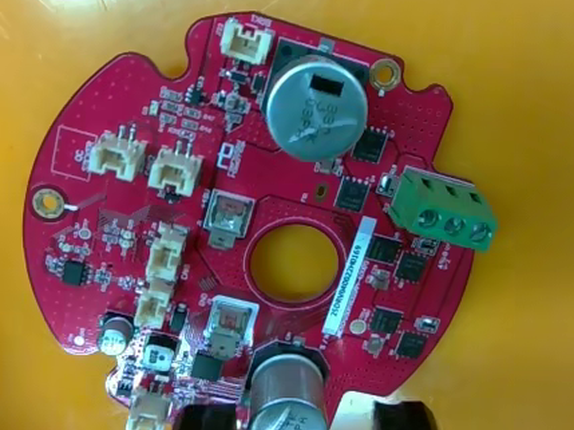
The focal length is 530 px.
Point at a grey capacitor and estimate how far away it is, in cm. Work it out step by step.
Pixel: (287, 402)
Edge pixels: (250, 408), (324, 408)
Size in pixels = 324 − 250 = 74 px
True size ≈ 1.4 cm
Distance from the camera = focal length × true size / size in pixels = 530 × 1.4 / 74 = 10.0 cm
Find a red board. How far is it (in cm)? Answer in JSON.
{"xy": [94, 220], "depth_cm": 10.5}
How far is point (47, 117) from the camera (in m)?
0.114
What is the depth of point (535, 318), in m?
0.116
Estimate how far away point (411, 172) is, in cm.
10.6
